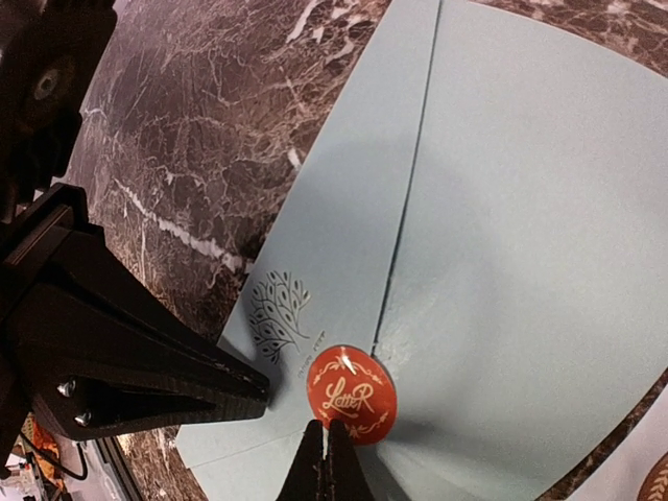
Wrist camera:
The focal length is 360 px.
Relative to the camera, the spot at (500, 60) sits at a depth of 7 centimeters.
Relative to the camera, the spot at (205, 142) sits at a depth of 15 centimeters.
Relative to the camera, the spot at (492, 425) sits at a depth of 7 centimeters.
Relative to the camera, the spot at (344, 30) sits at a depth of 11 centimeters.
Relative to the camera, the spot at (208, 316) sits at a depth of 14 centimeters.
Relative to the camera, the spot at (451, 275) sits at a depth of 8 centimeters.
